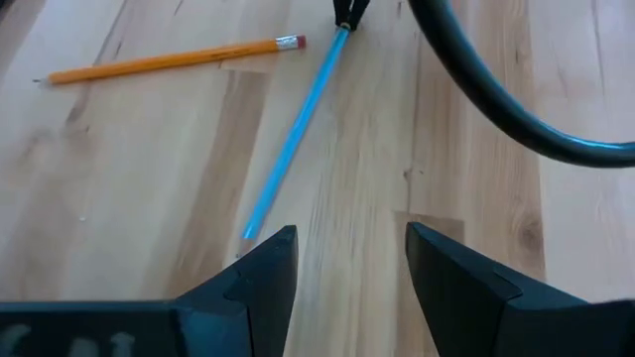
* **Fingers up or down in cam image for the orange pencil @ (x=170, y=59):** Up
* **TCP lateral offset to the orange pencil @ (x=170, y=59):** 0.116 m to the left
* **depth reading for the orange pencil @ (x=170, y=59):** 0.222 m
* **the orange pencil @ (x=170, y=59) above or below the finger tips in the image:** Above
